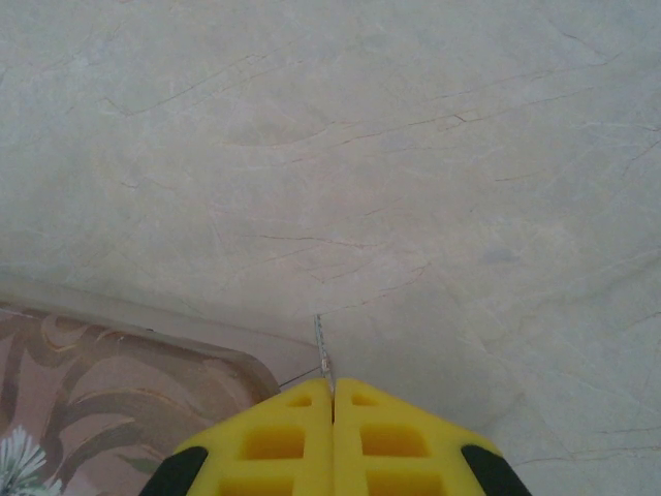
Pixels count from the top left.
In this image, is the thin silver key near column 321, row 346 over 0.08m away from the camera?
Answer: Yes
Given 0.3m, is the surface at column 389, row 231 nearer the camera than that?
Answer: Yes
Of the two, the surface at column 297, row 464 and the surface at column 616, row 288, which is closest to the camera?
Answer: In the depth comparison of the surface at column 297, row 464 and the surface at column 616, row 288, the closer one is the surface at column 297, row 464.
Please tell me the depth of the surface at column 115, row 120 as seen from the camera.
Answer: The surface at column 115, row 120 has a depth from the camera of 0.211m.
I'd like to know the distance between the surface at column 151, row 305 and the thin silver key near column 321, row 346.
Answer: The distance of the surface at column 151, row 305 from the thin silver key near column 321, row 346 is about 0.084m.
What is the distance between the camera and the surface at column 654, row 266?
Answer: The z-distance from the camera to the surface at column 654, row 266 is 0.146m.
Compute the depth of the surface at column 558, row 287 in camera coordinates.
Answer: The surface at column 558, row 287 has a depth from the camera of 0.152m.
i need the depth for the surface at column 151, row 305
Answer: In camera coordinates, the surface at column 151, row 305 has a depth of 0.190m.
